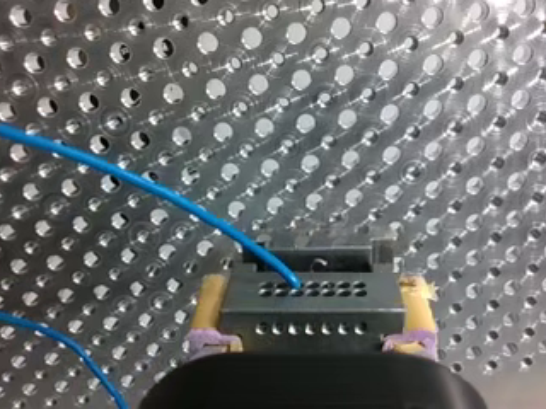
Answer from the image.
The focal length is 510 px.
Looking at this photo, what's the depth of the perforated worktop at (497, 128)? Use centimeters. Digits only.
23.8
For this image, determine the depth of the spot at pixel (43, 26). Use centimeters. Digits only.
23.9
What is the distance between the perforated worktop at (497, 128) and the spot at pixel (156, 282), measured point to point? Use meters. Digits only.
0.190
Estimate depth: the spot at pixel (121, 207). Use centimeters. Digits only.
26.6
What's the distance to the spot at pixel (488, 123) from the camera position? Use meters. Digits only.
0.238
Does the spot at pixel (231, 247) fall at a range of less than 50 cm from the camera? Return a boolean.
true
